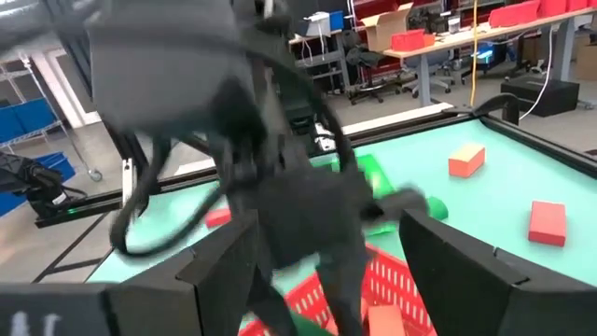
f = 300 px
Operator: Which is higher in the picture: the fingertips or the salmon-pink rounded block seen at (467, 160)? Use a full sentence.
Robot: In the picture, the salmon-pink rounded block seen at (467, 160) appears higher than the fingertips.
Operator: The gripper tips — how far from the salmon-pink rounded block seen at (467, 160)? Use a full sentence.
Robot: From the end effector fingertips to the salmon-pink rounded block seen at (467, 160) it is 16.5 inches.
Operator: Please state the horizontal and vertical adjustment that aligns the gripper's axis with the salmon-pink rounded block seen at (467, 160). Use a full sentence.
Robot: To line the gripper up with the salmon-pink rounded block seen at (467, 160) in its own frame, it should move 9.5 inches to the right and 3.5 inches down.
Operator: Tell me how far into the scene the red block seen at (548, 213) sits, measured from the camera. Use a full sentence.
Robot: The distance from the camera to the red block seen at (548, 213) is 13.2 inches.
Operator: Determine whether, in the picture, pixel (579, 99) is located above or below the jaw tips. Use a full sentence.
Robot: Pixel (579, 99) appears above the jaw tips in the picture.
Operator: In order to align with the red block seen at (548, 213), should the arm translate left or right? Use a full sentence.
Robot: The lateral correction needed for the red block seen at (548, 213) is to the right.
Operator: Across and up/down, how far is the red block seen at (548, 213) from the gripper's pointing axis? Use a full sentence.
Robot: The in-plane displacement from the gripper axis to the red block seen at (548, 213) amounts to 10.6 inches to the right and 4.3 inches down.
